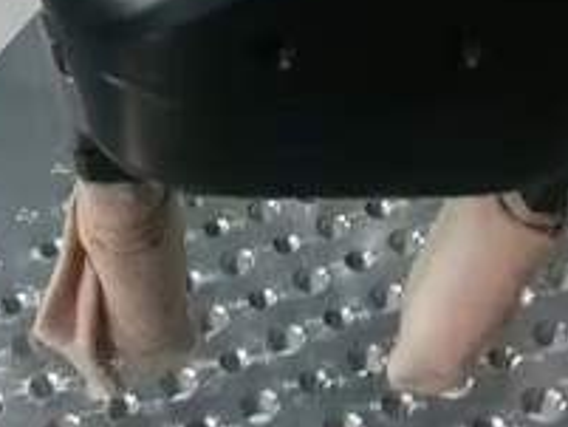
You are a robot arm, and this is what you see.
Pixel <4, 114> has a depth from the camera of 0.27 m.
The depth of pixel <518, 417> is 0.19 m.
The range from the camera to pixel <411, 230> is 0.23 m.
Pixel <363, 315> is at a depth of 0.21 m.
